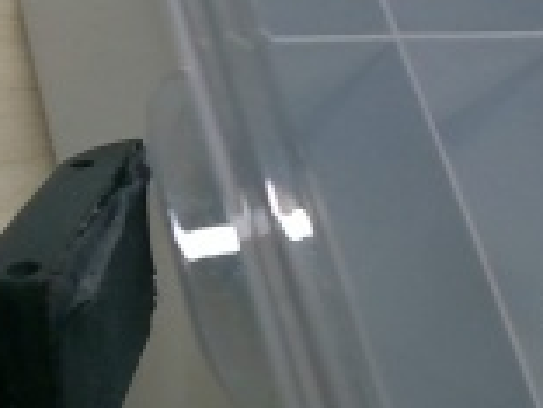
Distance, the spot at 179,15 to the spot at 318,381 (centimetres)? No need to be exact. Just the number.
5
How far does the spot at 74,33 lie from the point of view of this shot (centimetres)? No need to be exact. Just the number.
14
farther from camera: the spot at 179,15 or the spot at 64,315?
spot at 179,15
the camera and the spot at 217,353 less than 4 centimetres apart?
no
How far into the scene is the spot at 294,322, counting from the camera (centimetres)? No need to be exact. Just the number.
9
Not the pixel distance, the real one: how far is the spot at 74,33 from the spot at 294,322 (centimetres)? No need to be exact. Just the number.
8
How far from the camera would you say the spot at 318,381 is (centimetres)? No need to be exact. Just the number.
9
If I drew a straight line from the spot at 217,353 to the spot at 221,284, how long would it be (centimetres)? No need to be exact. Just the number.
1
